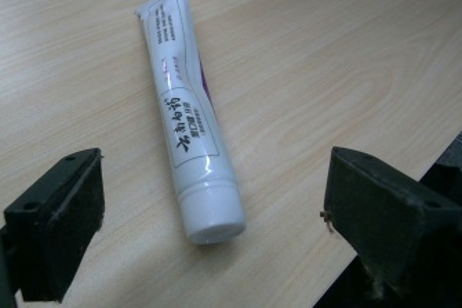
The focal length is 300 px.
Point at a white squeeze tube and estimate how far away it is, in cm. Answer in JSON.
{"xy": [203, 173], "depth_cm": 13.3}
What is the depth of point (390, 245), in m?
0.07
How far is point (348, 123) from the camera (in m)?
0.20
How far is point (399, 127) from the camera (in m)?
0.20
